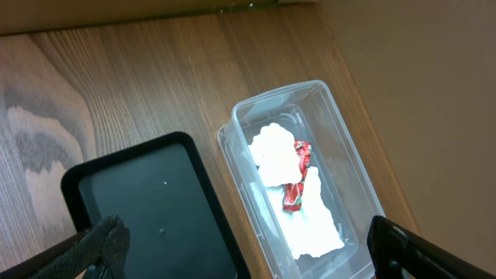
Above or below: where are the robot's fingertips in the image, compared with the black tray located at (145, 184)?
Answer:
Below
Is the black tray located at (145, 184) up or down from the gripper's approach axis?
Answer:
Down
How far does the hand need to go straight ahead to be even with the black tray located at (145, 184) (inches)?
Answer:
About 9.9 inches
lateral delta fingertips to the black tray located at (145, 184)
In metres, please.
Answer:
Left by 0.162 metres
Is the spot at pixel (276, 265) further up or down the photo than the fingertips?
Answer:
Down
